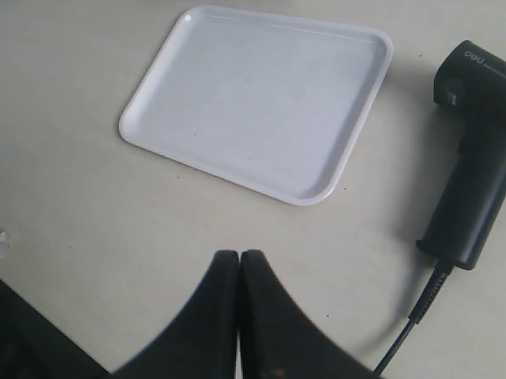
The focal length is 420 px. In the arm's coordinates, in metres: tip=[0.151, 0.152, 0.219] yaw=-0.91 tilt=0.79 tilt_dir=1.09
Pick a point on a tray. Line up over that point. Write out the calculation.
Tray: at (254, 98)
Spot straight below the gripper: (349, 306)
Offset right in the picture ≈ -0.084 m
Offset up in the picture ≈ 0.207 m
Picture right, in the arm's axes = (cos(yaw), sin(yaw)) = (cos(-0.91), sin(-0.91)) = (0.614, -0.790)
Picture up, in the arm's axes = (-sin(yaw), cos(yaw)) = (0.790, 0.614)
Move = offset right × picture right + offset up × picture up = -0.084 × (0.614, -0.790) + 0.207 × (0.790, 0.614) = (0.112, 0.193) m
Goal = tip + move = (0.151, 0.152) + (0.112, 0.193) = (0.263, 0.345) m
Distance to move = √(0.112² + 0.193²) = 0.223 m
Already lined up (within 0.02 m)? 0.223 ≥ 0.02, so no
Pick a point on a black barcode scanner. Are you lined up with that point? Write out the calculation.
Black barcode scanner: at (473, 77)
Spot straight below the gripper: (349, 306)
Offset right in the picture ≈ 0.105 m
Offset up in the picture ≈ 0.156 m
Picture right, in the arm's axes = (cos(yaw), sin(yaw)) = (cos(-0.91), sin(-0.91)) = (0.614, -0.790)
Picture up, in the arm's axes = (-sin(yaw), cos(yaw)) = (0.790, 0.614)
Move = offset right × picture right + offset up × picture up = 0.105 × (0.614, -0.790) + 0.156 × (0.790, 0.614) = (0.188, 0.013) m
Goal = tip + move = (0.151, 0.152) + (0.188, 0.013) = (0.339, 0.165) m
Distance to move = √(0.188² + 0.013²) = 0.188 m
Lined up (within 0.02 m)? 0.188 ≥ 0.02, so no
